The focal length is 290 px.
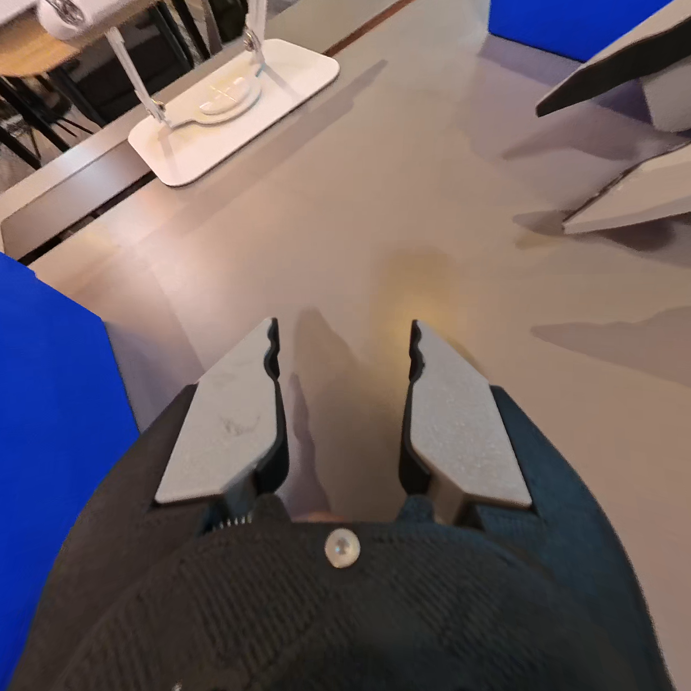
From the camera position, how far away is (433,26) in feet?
1.004

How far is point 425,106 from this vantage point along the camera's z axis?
0.842 ft

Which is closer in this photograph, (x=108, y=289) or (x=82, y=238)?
(x=108, y=289)

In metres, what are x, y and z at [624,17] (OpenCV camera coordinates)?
(0.188, -0.221, 0.195)

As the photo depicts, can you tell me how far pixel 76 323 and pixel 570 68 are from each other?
1.387 ft

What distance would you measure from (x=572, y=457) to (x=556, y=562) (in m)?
0.106

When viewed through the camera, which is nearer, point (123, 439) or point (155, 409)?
point (123, 439)

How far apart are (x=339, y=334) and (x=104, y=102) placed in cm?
181.8

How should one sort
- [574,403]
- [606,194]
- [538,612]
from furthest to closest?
[574,403]
[606,194]
[538,612]

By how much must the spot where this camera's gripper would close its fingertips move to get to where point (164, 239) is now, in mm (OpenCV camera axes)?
(-162, -81, 108)

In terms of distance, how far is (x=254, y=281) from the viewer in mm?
218

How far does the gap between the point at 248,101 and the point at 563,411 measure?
39.7 centimetres

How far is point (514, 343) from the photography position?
6.27 inches

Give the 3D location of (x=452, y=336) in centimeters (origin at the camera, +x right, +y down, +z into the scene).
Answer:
(6.2, -0.5, 16.9)

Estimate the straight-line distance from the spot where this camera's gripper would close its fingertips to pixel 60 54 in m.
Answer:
0.244

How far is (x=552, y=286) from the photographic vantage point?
0.549 ft

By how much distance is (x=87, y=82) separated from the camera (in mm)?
1193

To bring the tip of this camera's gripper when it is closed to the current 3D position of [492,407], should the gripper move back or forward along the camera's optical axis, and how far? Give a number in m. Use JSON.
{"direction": "back", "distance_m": 0.070}

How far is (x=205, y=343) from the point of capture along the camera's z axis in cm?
20.5

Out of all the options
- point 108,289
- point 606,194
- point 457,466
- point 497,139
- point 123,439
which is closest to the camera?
point 457,466

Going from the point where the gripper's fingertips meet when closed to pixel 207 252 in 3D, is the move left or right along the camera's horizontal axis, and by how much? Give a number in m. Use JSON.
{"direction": "left", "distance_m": 0.115}

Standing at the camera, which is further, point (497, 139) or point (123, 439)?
point (497, 139)

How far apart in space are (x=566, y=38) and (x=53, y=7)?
1.147ft

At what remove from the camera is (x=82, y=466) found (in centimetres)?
13.1

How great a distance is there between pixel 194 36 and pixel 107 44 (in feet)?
2.810

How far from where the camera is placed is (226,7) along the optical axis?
1444 mm

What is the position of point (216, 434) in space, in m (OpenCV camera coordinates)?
(-0.033, 0.023, 0.075)
